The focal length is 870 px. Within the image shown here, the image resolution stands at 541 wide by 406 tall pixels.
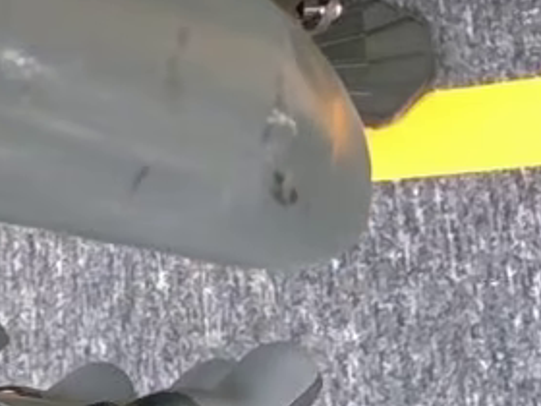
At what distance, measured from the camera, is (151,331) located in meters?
0.641

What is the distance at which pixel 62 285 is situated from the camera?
0.663m

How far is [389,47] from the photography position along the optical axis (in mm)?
595

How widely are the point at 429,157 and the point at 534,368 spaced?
0.143m

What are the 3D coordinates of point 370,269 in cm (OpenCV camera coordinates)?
(6.3, 4.4, 60.4)

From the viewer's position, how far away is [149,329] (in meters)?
0.641

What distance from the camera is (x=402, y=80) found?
23.36 inches

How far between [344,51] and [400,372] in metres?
0.214

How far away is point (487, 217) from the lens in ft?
1.915

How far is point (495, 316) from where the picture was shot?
58.0cm

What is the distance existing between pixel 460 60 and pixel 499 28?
3.1 centimetres

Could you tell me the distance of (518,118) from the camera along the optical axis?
58.2cm

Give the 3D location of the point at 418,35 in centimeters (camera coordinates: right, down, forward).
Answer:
(9.4, -11.1, 59.5)

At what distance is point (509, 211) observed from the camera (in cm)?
58.1

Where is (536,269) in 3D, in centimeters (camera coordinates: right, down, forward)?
(15.8, 4.0, 57.5)
